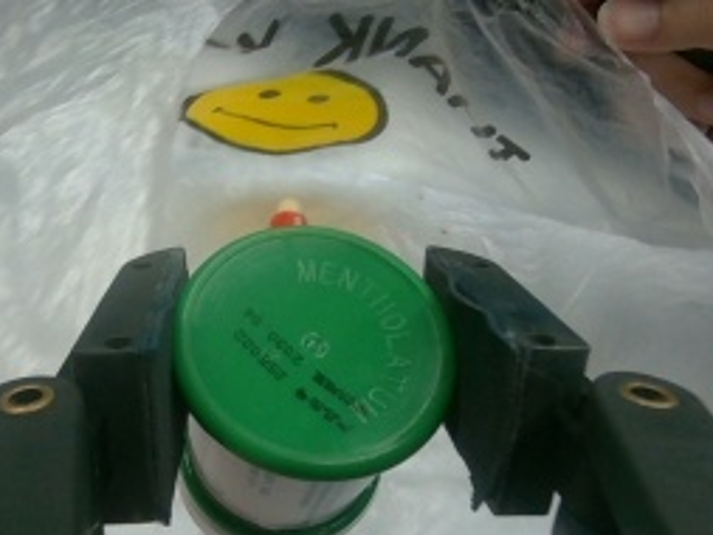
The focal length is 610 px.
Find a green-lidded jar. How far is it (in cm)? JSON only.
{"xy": [311, 342], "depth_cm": 8.1}
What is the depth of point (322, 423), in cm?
8.0
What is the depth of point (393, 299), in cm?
8.4
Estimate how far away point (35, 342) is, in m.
0.27
